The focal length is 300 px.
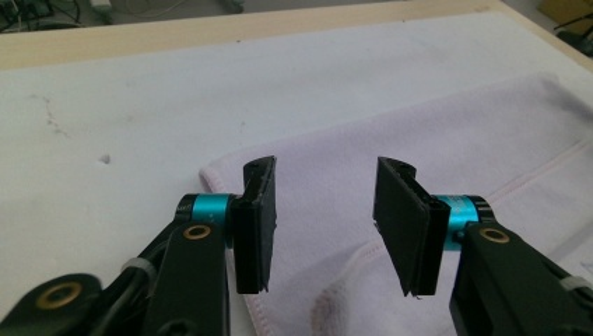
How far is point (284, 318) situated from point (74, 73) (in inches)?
8.14

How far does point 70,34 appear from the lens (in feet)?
0.75

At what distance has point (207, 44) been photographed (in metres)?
0.25

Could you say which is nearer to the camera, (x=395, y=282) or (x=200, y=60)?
(x=395, y=282)

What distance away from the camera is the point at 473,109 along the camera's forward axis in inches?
10.69

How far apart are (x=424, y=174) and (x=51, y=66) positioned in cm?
26.6

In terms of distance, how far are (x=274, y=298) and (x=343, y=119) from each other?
0.14 meters

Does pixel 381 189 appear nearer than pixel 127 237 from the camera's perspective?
Yes

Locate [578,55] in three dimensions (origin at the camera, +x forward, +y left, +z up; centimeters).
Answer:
(39.7, -37.0, 14.8)

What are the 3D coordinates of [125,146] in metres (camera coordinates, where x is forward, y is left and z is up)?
(0.178, 0.101, 0.013)

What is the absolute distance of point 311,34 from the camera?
0.29 metres

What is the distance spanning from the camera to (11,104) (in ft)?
0.59

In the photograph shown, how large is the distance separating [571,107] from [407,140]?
21.9 centimetres

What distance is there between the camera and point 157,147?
18.2 centimetres

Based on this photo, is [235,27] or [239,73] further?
[235,27]

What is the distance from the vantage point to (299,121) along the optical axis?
0.719ft

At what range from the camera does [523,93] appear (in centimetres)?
30.9

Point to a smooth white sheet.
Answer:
(140, 98)
